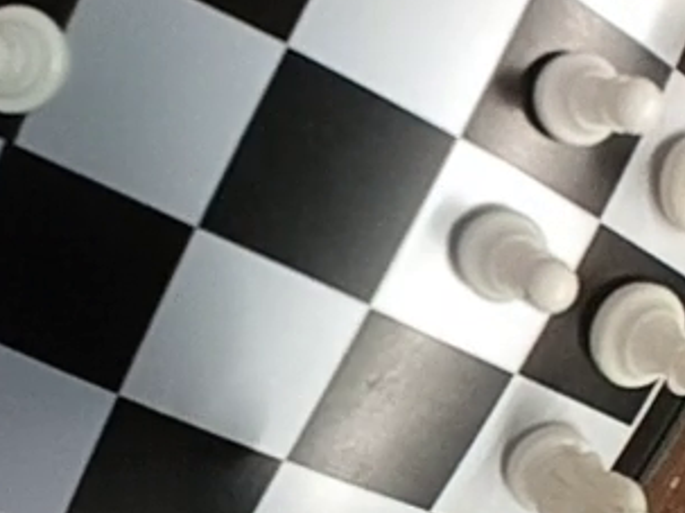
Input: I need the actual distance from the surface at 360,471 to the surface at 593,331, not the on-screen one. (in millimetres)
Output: approx 50 mm
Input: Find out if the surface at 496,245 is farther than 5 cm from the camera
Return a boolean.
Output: true
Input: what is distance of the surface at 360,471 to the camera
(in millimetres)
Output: 135 mm.
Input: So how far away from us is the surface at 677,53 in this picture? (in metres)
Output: Approximately 0.127 m.
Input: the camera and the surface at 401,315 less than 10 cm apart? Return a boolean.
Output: false
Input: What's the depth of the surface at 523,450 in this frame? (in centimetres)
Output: Looks like 13.8 cm.
